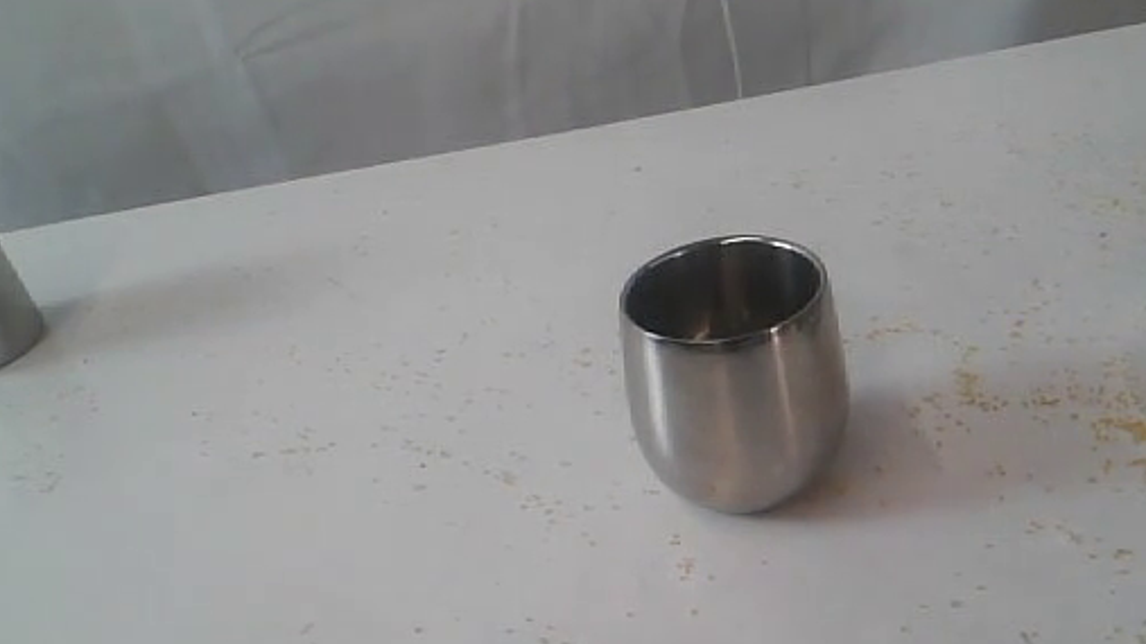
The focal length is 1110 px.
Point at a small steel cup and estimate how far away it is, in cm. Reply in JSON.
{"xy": [753, 337], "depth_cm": 32.4}
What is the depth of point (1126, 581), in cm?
32.6
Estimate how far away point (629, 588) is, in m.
0.355
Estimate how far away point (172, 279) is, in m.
0.605
